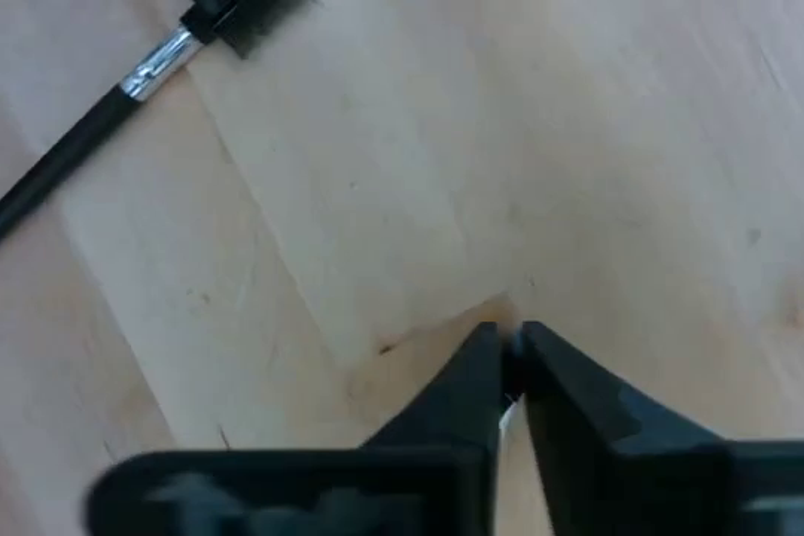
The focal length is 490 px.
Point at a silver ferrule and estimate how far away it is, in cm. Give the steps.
Pixel: (174, 51)
Edges: (129, 94), (193, 34)
Size in the image = √((193 - 129)² + (94 - 34)²) = 88 px
Actual size ≈ 2.0 cm
Distance = focal length · actual size / size in the image = 490 · 2.0 / 88 = 11.1 cm
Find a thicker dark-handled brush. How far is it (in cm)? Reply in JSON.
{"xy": [241, 30], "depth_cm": 10.4}
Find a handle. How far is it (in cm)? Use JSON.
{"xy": [115, 106], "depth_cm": 10.6}
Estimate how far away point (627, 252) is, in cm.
9.8
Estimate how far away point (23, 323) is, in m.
0.115
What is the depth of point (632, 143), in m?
0.097
